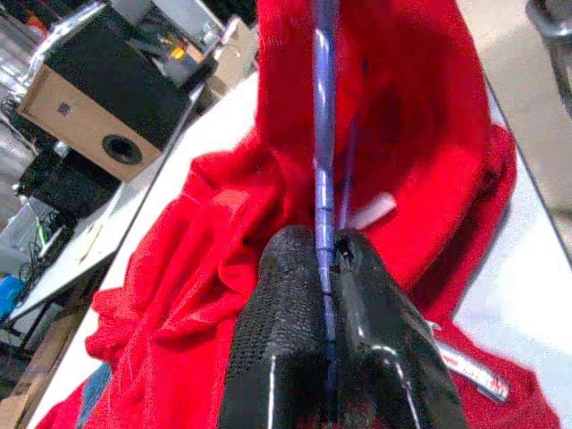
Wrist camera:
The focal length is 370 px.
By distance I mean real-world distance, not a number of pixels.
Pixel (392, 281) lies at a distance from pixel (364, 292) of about 1.0 centimetres.
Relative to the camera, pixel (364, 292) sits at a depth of 6.4 centimetres.
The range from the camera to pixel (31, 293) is 117.5 centimetres.
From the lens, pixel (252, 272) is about 18.2 centimetres away.
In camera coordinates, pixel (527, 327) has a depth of 18.1 centimetres.
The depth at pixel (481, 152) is 18.3 centimetres.
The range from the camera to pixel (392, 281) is 7.1 centimetres.
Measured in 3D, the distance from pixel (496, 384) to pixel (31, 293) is 139.1 centimetres.
